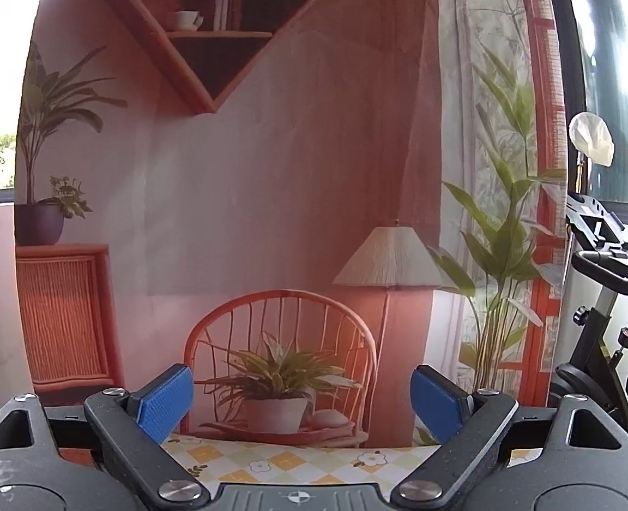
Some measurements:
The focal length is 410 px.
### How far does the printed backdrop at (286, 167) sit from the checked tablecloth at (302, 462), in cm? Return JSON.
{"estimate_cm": 52.0}

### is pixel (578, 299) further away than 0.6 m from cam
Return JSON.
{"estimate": true}

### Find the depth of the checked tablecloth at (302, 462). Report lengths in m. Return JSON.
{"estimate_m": 0.668}

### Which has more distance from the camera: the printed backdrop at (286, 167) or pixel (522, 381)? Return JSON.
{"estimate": "pixel (522, 381)"}

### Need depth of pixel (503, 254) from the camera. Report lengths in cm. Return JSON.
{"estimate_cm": 81.4}

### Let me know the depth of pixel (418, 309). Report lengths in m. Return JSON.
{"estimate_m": 0.799}

